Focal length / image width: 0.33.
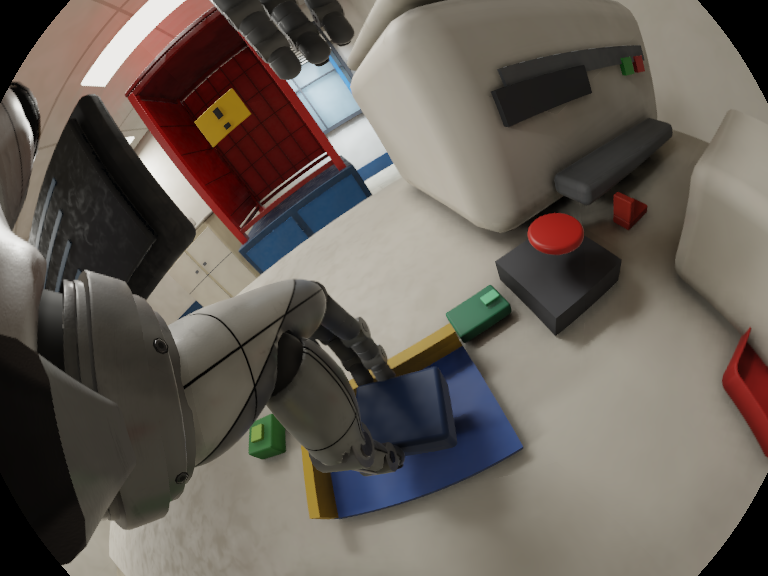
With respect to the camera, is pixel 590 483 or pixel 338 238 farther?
pixel 338 238

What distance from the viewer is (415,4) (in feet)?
0.47

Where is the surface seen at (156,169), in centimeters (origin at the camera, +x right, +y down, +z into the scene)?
(-377.0, -196.4, 273.4)

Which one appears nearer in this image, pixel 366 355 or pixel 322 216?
pixel 366 355

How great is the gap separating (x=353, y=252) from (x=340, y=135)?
372.2 centimetres

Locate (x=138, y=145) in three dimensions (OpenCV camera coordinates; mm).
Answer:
(-4079, -2368, 2366)

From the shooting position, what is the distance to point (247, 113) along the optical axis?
4.450 feet

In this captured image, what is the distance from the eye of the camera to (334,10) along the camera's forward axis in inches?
3.11

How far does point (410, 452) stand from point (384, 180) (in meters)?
3.62

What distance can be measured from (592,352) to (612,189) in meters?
0.28

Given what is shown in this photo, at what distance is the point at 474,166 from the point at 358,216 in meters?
0.43

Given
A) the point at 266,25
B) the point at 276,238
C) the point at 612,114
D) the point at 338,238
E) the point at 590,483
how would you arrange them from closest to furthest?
1. the point at 266,25
2. the point at 590,483
3. the point at 612,114
4. the point at 338,238
5. the point at 276,238

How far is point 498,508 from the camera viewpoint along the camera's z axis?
0.13 meters

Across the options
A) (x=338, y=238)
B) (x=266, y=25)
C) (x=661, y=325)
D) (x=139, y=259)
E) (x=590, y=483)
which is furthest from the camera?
(x=338, y=238)

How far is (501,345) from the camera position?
22.6cm

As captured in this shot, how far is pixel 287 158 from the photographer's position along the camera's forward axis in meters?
2.35

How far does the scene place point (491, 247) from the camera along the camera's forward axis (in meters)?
0.32

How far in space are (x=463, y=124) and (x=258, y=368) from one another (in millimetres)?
262

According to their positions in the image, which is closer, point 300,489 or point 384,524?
point 384,524

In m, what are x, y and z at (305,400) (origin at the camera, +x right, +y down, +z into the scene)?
(-0.026, 0.037, 0.077)

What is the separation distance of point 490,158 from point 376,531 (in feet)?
1.24

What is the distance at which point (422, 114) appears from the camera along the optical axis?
23.1 cm

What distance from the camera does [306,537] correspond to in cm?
16.5
